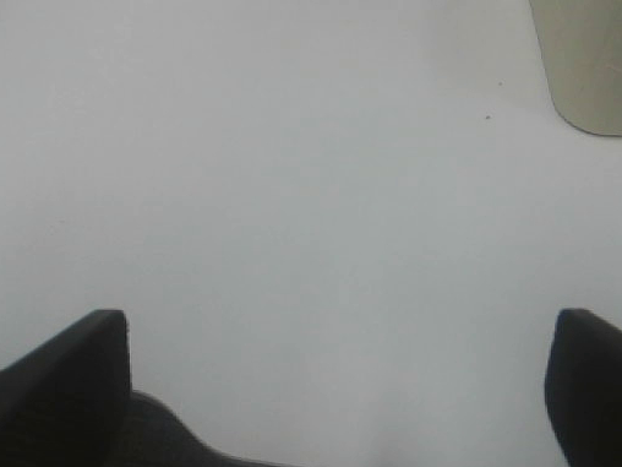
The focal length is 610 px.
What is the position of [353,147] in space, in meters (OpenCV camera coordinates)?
(0.028, -0.057, 0.403)

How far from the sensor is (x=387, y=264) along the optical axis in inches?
14.17

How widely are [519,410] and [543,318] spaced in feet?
0.177

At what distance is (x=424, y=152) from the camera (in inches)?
15.71

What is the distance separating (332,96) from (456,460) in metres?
0.245

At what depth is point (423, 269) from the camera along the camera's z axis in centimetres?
35.8

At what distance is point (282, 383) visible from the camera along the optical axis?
329mm

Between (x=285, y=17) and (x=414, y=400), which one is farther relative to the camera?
(x=285, y=17)

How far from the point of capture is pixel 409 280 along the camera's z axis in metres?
0.355

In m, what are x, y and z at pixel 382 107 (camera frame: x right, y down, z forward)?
(0.050, -0.088, 0.419)

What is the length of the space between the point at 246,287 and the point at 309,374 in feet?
0.203

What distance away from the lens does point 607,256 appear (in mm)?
358

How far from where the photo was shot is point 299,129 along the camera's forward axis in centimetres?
41.1

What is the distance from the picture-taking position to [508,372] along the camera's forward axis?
327 mm

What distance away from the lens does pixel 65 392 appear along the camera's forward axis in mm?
97

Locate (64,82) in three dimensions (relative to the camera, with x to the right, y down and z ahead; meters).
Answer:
(-0.172, -0.106, 0.435)

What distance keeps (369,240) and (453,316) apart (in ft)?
0.217

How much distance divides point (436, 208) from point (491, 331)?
82 mm

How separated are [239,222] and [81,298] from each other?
97 millimetres
